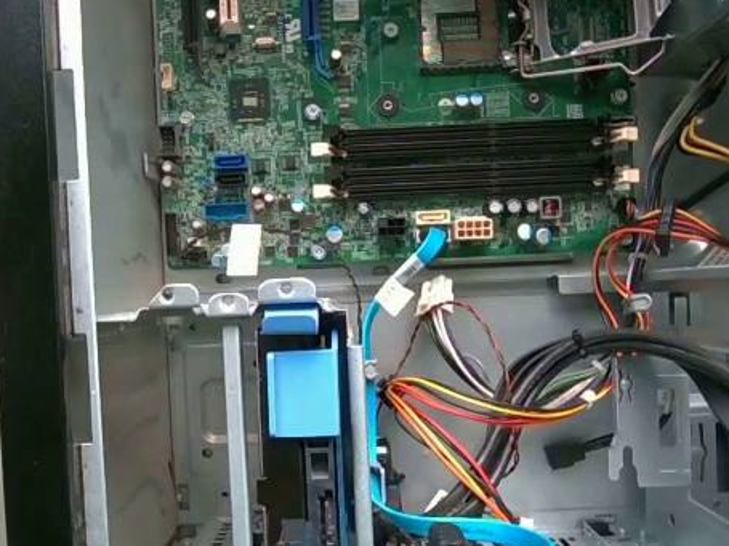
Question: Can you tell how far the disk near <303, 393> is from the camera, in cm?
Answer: roughly 18.9 cm

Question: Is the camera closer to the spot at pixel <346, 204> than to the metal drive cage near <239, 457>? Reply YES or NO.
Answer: NO

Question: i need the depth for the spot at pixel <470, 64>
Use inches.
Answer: roughly 13.0 in

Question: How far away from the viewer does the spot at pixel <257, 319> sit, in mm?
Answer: roughly 196 mm

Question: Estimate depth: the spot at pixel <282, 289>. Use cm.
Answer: roughly 19.0 cm

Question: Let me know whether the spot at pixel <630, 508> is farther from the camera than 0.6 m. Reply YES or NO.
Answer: NO

